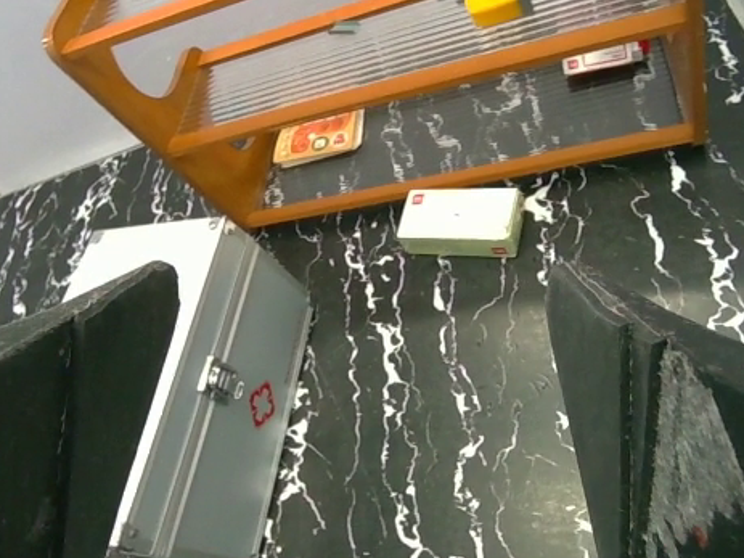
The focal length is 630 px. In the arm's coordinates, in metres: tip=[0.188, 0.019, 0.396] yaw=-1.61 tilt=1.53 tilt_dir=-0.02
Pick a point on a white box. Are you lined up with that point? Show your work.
White box: at (449, 221)
Going straight down, the gripper lands at: (601, 531)
Gap right in the picture ~ -0.080 m
Gap up in the picture ~ 0.262 m
Picture right, in the arm's axes = (cos(yaw), sin(yaw)) = (cos(-1.61), sin(-1.61)) = (-0.039, -0.999)
Picture up, in the arm's axes = (-sin(yaw), cos(yaw)) = (0.999, -0.039)
Move = gap right * picture right + gap up * picture up = -0.080 * (-0.039, -0.999) + 0.262 * (0.999, -0.039) = (0.265, 0.070) m
New position = tip + move = (0.188, 0.019) + (0.265, 0.070) = (0.453, 0.089) m
Length of the move = sqrt(0.265**2 + 0.070**2) = 0.274 m
Lined up (within 0.02 m)? 0.274 >= 0.02, so no
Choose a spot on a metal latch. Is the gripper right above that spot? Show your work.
Metal latch: at (220, 381)
Going straight down, the gripper lands at: (601, 531)
Gap right in the picture ~ -0.241 m
Gap up in the picture ~ 0.103 m
Picture right, in the arm's axes = (cos(yaw), sin(yaw)) = (cos(-1.61), sin(-1.61)) = (-0.039, -0.999)
Picture up, in the arm's axes = (-sin(yaw), cos(yaw)) = (0.999, -0.039)
Move = gap right * picture right + gap up * picture up = -0.241 * (-0.039, -0.999) + 0.103 * (0.999, -0.039) = (0.112, 0.237) m
New position = tip + move = (0.188, 0.019) + (0.112, 0.237) = (0.300, 0.256) m
Length of the move = sqrt(0.112**2 + 0.237**2) = 0.262 m
Lined up (within 0.02 m)? 0.262 >= 0.02, so no
